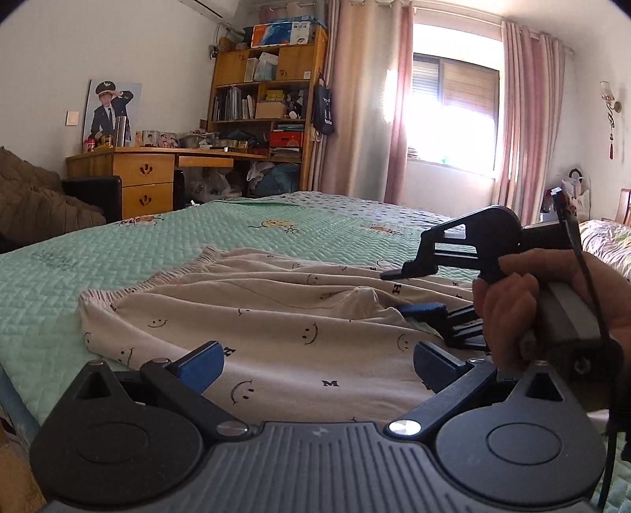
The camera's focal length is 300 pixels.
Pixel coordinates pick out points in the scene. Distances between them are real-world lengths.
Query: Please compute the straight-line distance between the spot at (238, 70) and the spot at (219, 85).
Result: Estimated: 0.22 metres.
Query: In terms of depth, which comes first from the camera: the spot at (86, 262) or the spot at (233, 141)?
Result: The spot at (86, 262) is nearer.
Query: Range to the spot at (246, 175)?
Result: It's about 2.25 metres away.
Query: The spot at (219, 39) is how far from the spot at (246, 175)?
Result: Around 1.40 metres.
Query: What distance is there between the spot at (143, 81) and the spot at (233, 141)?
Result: It's about 0.87 metres.
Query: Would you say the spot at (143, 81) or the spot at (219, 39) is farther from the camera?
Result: Looks like the spot at (219, 39).
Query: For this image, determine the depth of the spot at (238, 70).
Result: Roughly 2.00 metres from the viewpoint.
